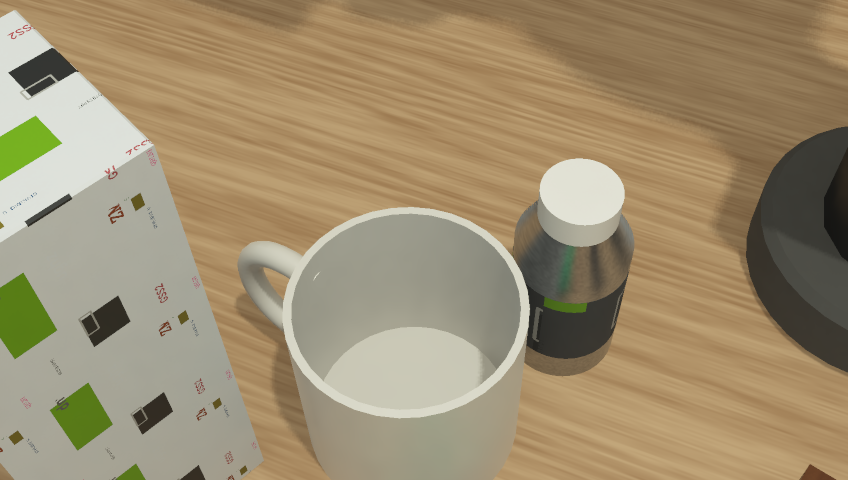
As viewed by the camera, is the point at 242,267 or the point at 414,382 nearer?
the point at 242,267

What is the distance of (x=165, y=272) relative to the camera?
0.301m

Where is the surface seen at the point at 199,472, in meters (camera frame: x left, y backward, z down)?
(0.082, -0.389, 0.085)

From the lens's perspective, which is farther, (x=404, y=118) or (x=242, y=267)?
(x=404, y=118)

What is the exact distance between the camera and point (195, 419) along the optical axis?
363 mm

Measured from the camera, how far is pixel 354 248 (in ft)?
1.297

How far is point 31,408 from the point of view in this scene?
0.296 meters

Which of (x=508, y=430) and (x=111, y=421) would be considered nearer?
(x=111, y=421)

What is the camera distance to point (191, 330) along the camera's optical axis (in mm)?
328

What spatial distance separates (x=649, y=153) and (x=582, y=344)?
0.130m

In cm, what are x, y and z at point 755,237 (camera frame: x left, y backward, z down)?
(-14.2, -45.5, -0.1)

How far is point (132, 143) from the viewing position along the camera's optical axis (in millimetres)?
264

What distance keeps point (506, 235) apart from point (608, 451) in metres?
0.112

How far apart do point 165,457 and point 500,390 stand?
117 millimetres

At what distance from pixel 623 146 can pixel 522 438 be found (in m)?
0.162

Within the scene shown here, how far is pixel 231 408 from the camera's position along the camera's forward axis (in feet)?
1.236

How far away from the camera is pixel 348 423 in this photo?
13.92 inches

